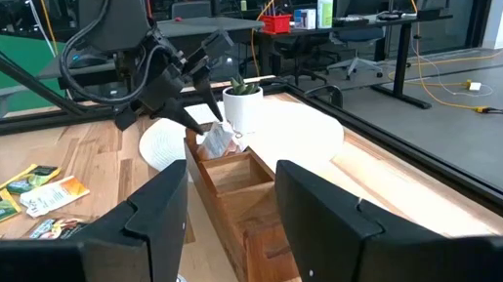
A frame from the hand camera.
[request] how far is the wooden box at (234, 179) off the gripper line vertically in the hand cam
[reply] 161 mm down.
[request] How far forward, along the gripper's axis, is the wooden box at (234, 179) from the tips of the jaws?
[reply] Around 258 mm.
